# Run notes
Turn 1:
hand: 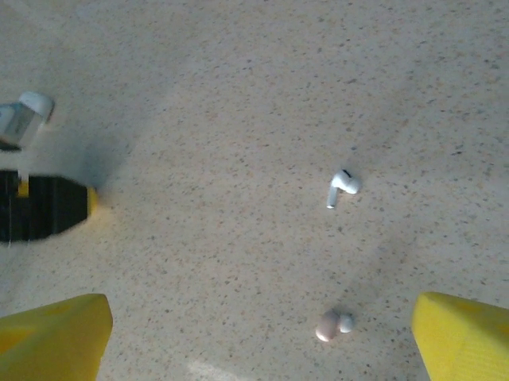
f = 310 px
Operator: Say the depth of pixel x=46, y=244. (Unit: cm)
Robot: 38.8 cm, roughly.
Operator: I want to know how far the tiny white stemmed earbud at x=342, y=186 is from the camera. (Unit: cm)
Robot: It's about 24.5 cm away.
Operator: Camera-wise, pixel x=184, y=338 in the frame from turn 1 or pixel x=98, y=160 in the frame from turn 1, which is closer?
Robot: Pixel x=184, y=338 in the frame from turn 1 is nearer the lens.
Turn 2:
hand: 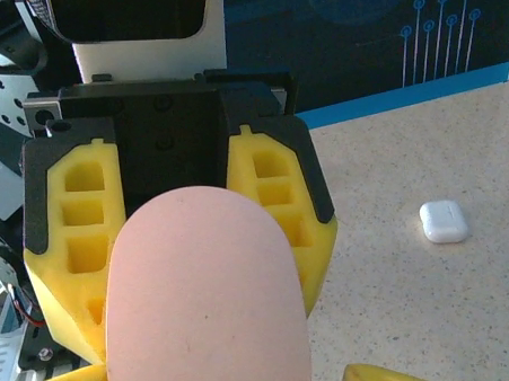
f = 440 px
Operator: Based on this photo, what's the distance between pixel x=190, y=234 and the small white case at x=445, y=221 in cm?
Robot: Roughly 47.2 cm in a straight line.
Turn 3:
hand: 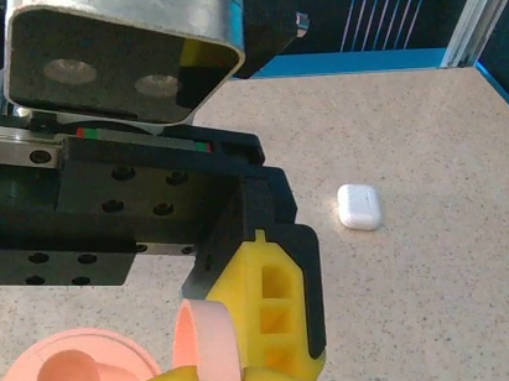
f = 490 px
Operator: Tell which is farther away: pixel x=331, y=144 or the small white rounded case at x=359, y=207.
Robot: Pixel x=331, y=144 is further.
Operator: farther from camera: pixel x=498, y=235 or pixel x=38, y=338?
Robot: Farther: pixel x=498, y=235
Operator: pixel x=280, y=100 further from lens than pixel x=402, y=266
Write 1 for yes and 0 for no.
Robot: 1
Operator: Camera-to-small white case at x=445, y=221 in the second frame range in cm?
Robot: About 50.5 cm from the camera.
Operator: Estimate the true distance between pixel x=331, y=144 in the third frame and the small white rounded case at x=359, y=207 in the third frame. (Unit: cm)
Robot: It comes to 12.7 cm.
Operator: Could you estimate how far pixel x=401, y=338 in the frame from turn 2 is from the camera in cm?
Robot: 42.1 cm from the camera.
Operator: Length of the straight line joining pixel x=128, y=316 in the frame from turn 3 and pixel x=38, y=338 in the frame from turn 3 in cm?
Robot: Around 8.0 cm, point to point.
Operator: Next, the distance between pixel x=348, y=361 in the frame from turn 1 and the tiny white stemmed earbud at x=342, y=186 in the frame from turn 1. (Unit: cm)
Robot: My estimate is 13.0 cm.
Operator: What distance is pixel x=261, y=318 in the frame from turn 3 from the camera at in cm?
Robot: Pixel x=261, y=318 in the frame from turn 3 sits about 13.7 cm away.
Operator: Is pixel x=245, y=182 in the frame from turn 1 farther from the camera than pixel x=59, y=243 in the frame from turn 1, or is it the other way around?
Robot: Pixel x=59, y=243 in the frame from turn 1 is further.
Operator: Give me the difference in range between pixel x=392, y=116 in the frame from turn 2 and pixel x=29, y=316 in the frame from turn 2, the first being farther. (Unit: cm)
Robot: That's about 26.0 cm.
